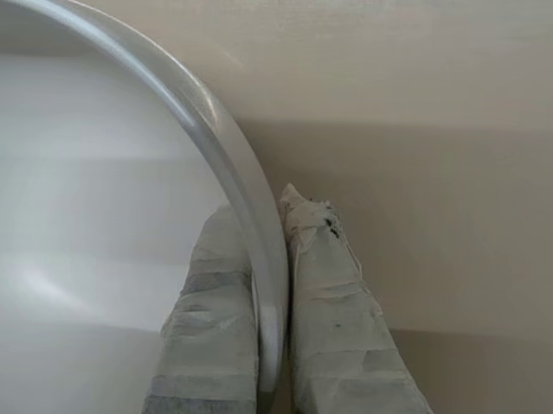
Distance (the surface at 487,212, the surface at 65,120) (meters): 0.176
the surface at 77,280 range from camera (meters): 0.239
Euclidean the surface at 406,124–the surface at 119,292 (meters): 0.140
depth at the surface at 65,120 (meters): 0.214
